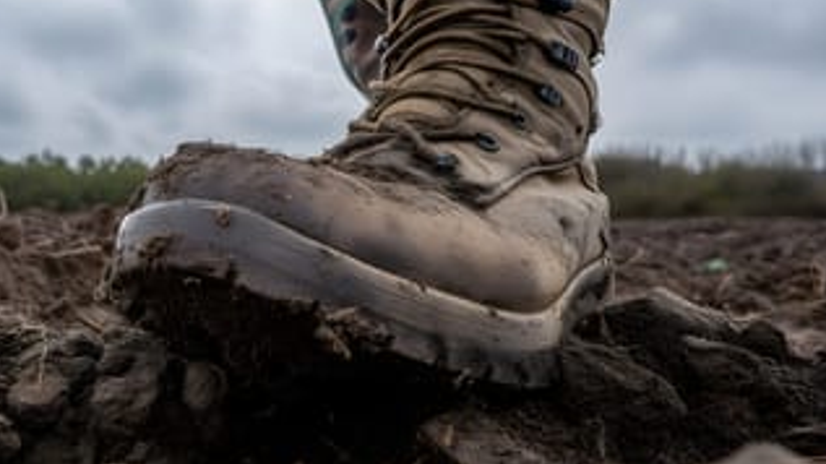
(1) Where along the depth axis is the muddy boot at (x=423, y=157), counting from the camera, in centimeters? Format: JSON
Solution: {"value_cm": 63.2}
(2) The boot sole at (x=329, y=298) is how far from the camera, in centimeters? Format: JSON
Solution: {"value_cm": 51.0}
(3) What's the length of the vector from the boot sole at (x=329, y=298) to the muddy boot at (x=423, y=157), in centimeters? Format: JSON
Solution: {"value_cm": 15.4}
